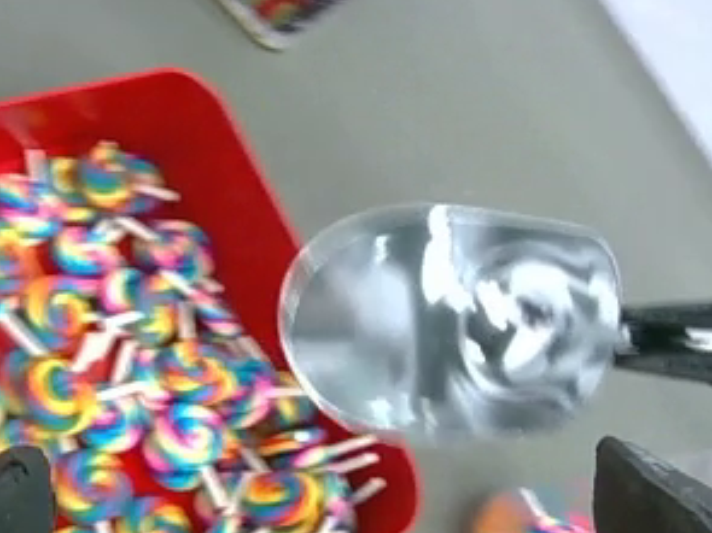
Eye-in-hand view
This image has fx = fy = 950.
object width the shiny metal scoop at (440, 324): 59 mm
